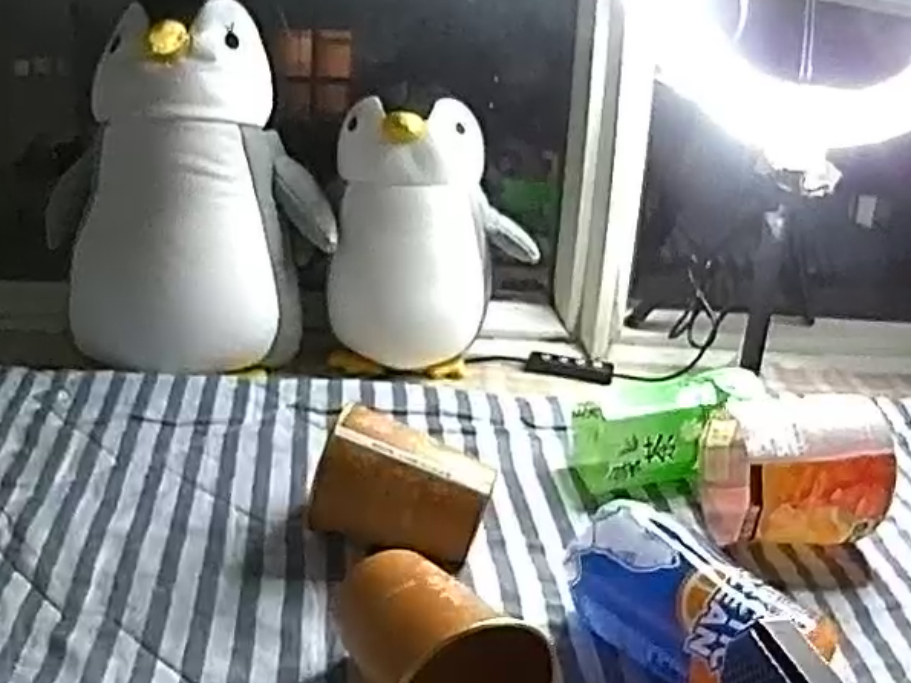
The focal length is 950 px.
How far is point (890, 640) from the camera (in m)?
0.418
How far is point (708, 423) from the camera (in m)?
0.530
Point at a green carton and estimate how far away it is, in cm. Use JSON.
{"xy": [633, 437], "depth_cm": 53.5}
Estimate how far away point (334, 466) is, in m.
0.478
